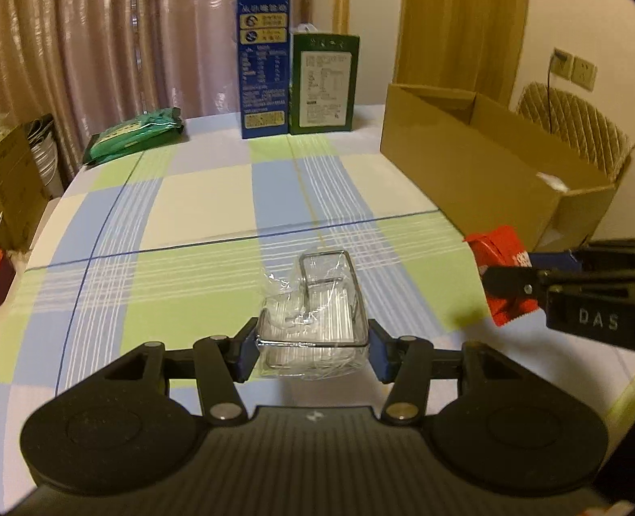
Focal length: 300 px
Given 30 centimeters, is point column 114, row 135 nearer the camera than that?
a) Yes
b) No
b
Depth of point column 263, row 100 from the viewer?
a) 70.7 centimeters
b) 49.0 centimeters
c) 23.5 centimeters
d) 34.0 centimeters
b
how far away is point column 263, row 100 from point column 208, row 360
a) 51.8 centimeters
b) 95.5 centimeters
a
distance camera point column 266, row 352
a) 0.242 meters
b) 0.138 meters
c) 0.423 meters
b
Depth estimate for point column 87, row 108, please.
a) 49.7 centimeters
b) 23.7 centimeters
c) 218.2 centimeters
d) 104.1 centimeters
d
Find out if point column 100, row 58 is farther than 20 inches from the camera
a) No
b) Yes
b
